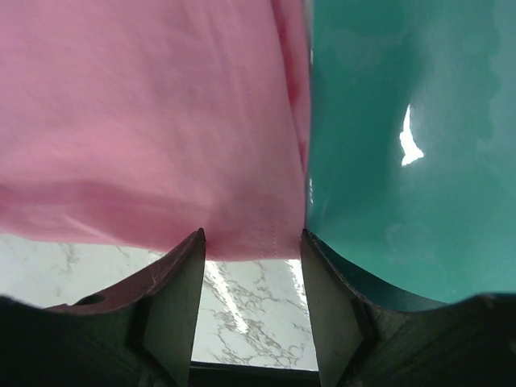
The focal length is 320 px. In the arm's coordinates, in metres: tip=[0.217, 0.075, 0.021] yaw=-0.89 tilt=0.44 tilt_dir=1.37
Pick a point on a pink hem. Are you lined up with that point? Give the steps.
Pink hem: pixel (242, 242)
Spot straight below the gripper: (257, 227)
Error right in the picture ≈ -0.008 m
Error up in the picture ≈ -0.012 m
Picture right, in the arm's axes = (cos(yaw), sin(yaw)) = (cos(-0.89), sin(-0.89)) = (0.629, -0.777)
Picture up, in the arm's axes = (-sin(yaw), cos(yaw)) = (0.777, 0.629)
Move = error right · picture right + error up · picture up = -0.008 · (0.629, -0.777) + (-0.012) · (0.777, 0.629) = (-0.014, -0.001) m
New position = tip + move = (0.217, 0.075) + (-0.014, -0.001) = (0.203, 0.074) m
Distance to move = √((-0.014)² + (-0.001)²) = 0.014 m
Lined up (within 0.02 m)? 0.014 < 0.02, so yes
